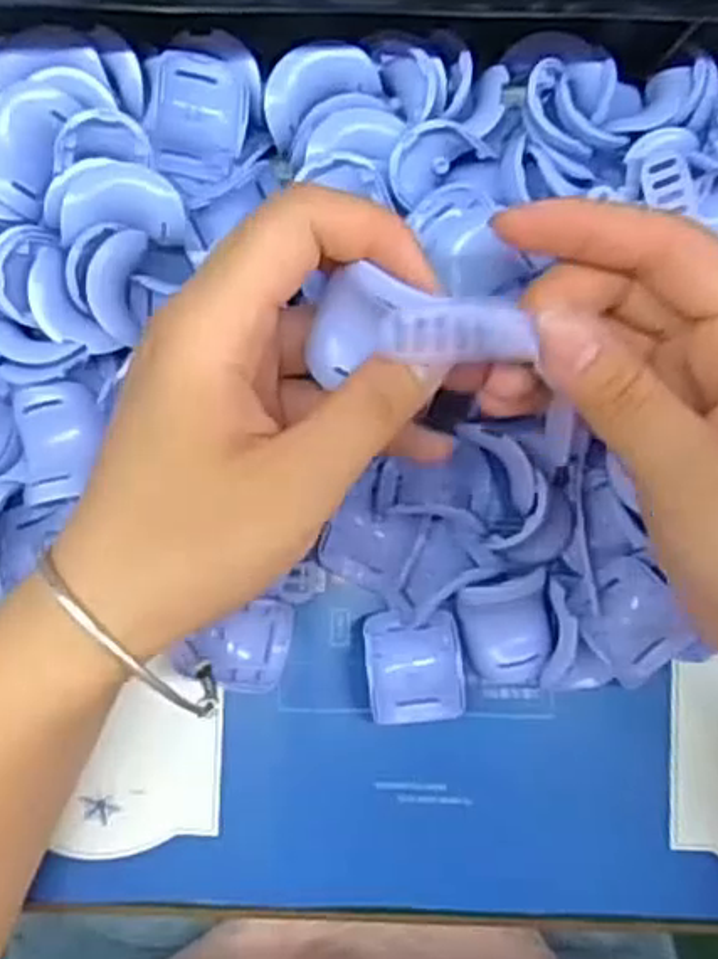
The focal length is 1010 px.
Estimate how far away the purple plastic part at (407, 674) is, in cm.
33.5
